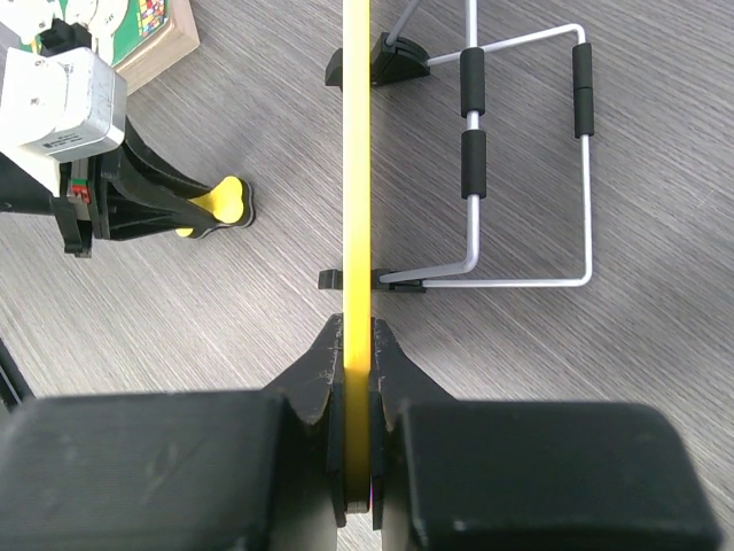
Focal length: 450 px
which one closer to camera, pixel (71,114) or pixel (440,247)?
Options: pixel (440,247) | pixel (71,114)
Answer:
pixel (71,114)
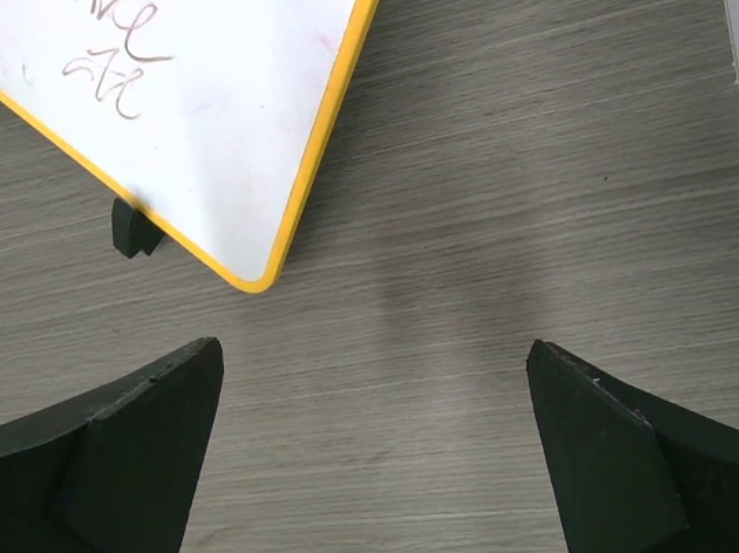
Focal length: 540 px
which one closer to camera, pixel (43,212) or pixel (686,168)?
Options: pixel (686,168) | pixel (43,212)
Answer:
pixel (686,168)
